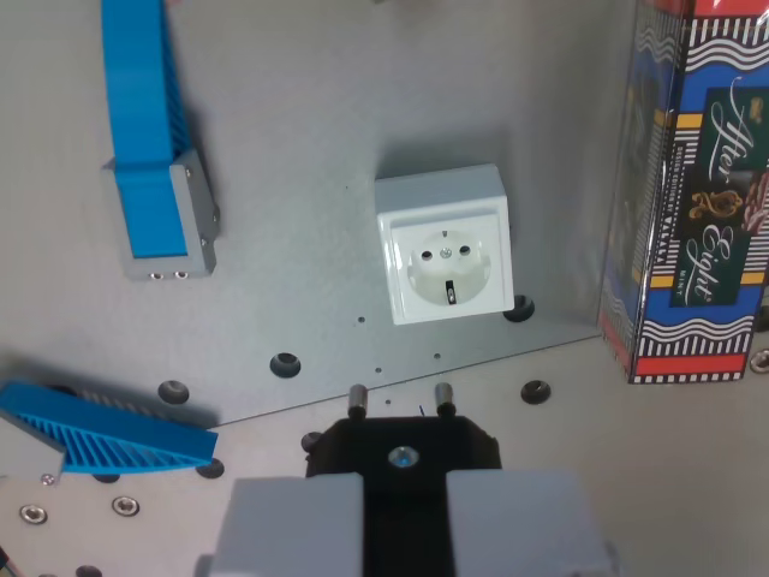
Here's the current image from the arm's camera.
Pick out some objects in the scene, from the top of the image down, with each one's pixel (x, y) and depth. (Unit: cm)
blue plastic ribbed finger: [149, 126]; 33.3 cm
white power socket: [445, 236]; 34.1 cm
blue plastic ribbed finger: [96, 439]; 40.9 cm

